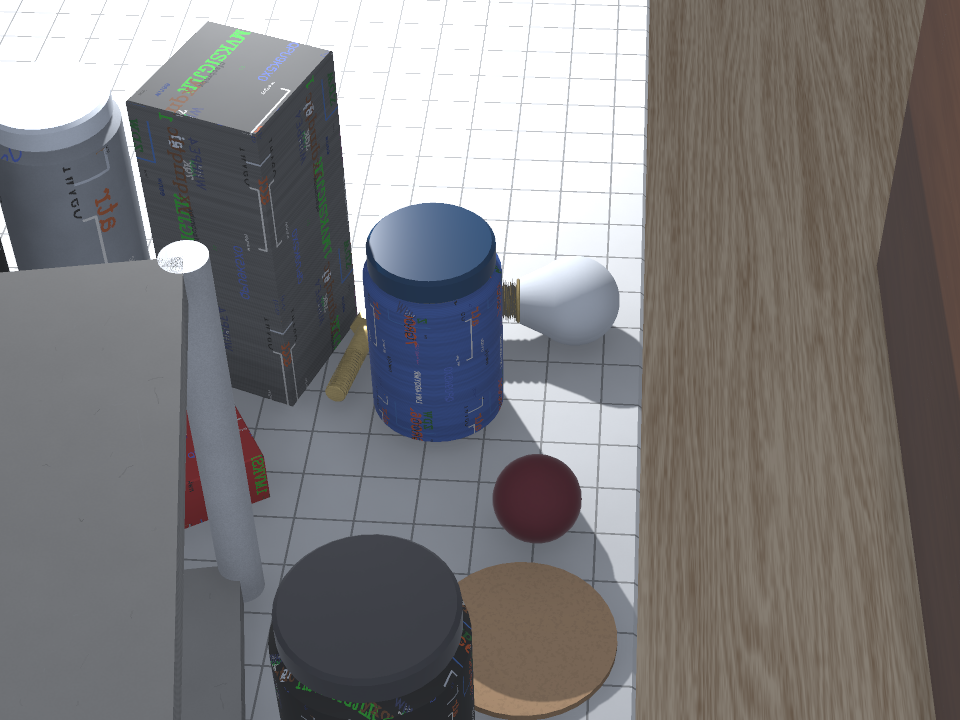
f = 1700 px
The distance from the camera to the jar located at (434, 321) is 84.6 cm.
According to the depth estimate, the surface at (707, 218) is 211.0 cm from the camera.
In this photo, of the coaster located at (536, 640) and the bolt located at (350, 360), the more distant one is the bolt.
